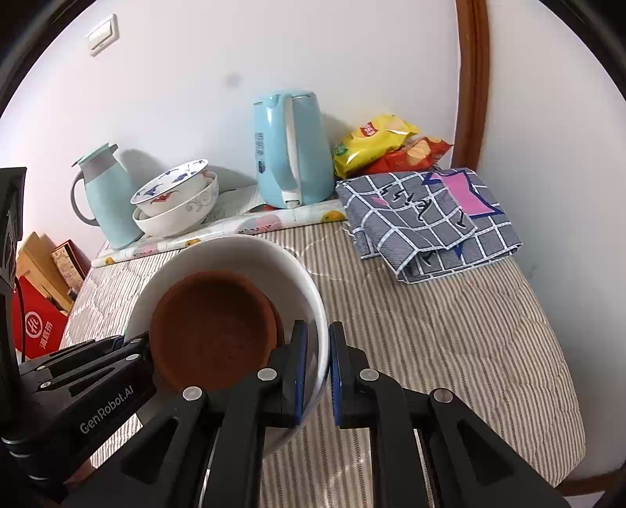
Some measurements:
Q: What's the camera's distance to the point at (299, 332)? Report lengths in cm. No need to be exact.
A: 11 centimetres
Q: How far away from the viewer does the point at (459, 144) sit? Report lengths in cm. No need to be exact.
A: 48 centimetres
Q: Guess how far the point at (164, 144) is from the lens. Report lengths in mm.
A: 421 millimetres
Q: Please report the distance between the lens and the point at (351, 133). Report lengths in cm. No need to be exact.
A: 44 centimetres
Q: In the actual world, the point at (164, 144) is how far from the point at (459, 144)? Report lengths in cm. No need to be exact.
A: 72 centimetres
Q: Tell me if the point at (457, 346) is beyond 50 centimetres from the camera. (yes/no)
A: no
